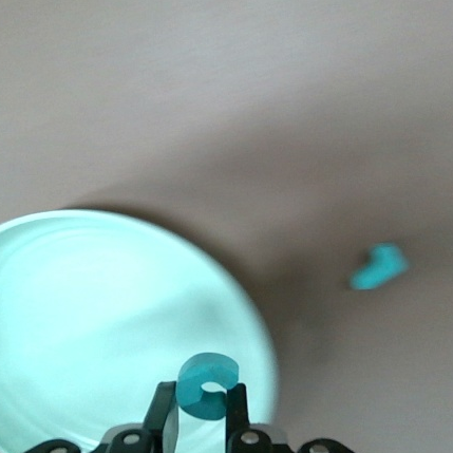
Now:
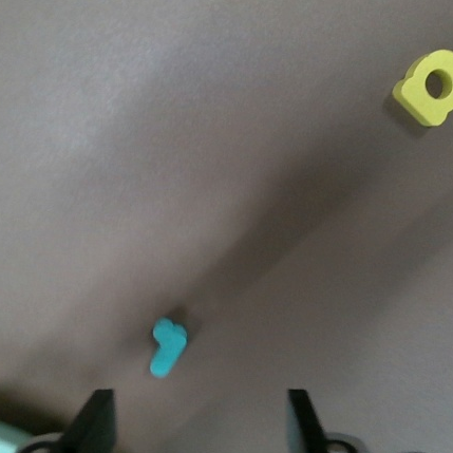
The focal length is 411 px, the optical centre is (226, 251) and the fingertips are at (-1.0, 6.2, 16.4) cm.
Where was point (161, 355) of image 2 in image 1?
[371, 271]
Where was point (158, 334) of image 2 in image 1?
[373, 252]
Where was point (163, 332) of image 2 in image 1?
[378, 251]
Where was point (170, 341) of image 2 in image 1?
[384, 260]
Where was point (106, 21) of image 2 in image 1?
out of view
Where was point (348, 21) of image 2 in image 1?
out of view
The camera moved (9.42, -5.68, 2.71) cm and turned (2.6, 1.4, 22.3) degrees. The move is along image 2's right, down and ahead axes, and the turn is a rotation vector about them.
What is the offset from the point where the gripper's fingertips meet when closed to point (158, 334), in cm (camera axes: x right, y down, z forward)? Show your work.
Same point in image 1: (373, 252)
Lens distortion: small
Without the rotation = (373, 252) rotated by (-2.6, -1.4, -22.3) degrees = (355, 217)
Disparity in x = 355 − 158 = 197 px
Pixels from centre = 355 − 226 = 129 px
Depth = (focal length × move right − pixels from centre × move ahead) ÷ disparity = (411 × 9.42 − 129 × 2.71) ÷ 197 = (3871.62 − 349.59) ÷ 197 = 3522.03 ÷ 197 = 17.9 cm
Right of the camera = (x − centre x) × depth ÷ focal length = (158 − 226) × 17.9 ÷ 411 = -3.0 cm
Down from the camera = (y − centre y) × depth ÷ focal length = (334 − 251) × 17.9 ÷ 411 = 3.6 cm
Offset = (right, down, depth) − fingertips = (-3.0, 3.6, 17.9) − (-1.0, 6.2, 16.4) = (-2.0, -2.6, 1.5) cm
Is that point where the fingertips would close? no
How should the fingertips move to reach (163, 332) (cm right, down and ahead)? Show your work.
Same point in image 1: (378, 251)
Lens distortion: small
Without the rotation = (378, 251) rotated by (-2.6, -1.4, -22.3) degrees = (359, 214)
Disparity in x = 359 − 163 = 196 px
Pixels from centre = 359 − 226 = 133 px
Depth = (focal length × move right − pixels from centre × move ahead) ÷ disparity = (411 × 9.42 − 133 × 2.71) ÷ 196 = (3871.62 − 360.43) ÷ 196 = 3511.19 ÷ 196 = 17.9 cm
Right of the camera = (x − centre x) × depth ÷ focal length = (163 − 226) × 17.9 ÷ 411 = -2.7 cm
Down from the camera = (y − centre y) × depth ÷ focal length = (332 − 251) × 17.9 ÷ 411 = 3.5 cm
Offset = (right, down, depth) − fingertips = (-2.7, 3.5, 17.9) − (-1.0, 6.2, 16.4) = (-1.7, -2.7, 1.5) cm
Is that point where the fingertips would close? no
